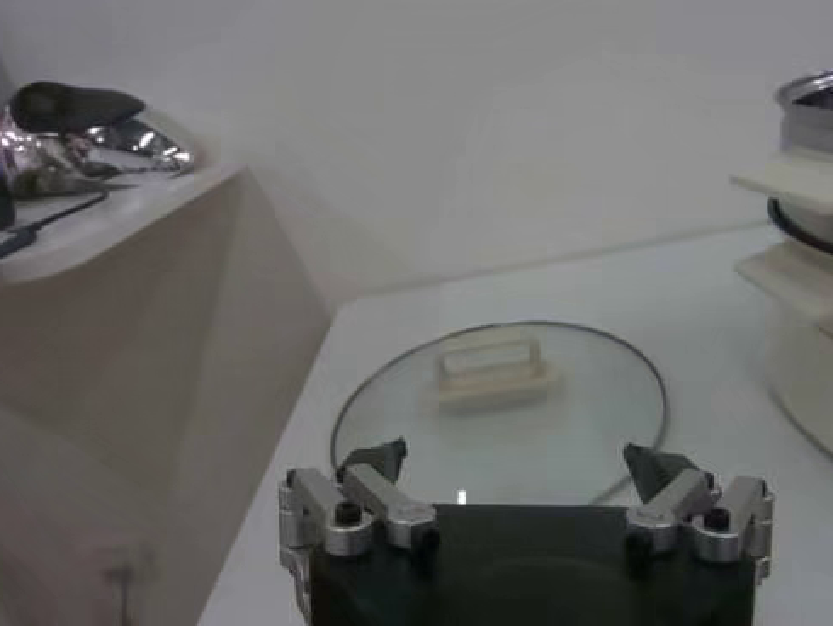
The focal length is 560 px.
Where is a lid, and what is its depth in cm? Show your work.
Location: (517, 404)
Edges: (344, 409), (665, 415)
Size in the image = √((665 − 344)² + (415 − 409)²) = 321 px
Physical size ≈ 28.2 cm
Depth = focal length × physical size / size in the image = 560 × 28.2 / 321 = 49.2 cm
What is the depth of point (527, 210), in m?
0.708
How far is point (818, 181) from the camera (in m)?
0.270
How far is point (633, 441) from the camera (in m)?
0.418
